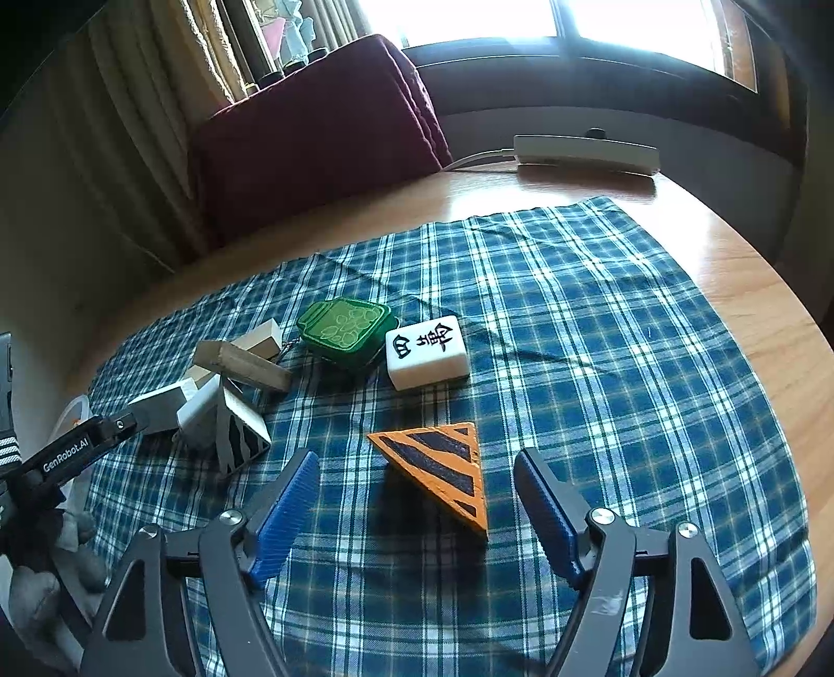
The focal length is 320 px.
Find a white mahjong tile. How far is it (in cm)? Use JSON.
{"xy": [425, 352], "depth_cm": 15.5}
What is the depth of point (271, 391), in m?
0.191
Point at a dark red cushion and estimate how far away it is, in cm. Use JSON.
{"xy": [313, 136], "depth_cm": 36.3}
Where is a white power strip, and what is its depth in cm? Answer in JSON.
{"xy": [584, 151], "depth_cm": 28.2}
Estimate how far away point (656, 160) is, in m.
0.242
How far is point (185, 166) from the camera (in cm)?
43.1
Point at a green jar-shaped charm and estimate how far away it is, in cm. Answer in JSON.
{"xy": [347, 331], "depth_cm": 17.6}
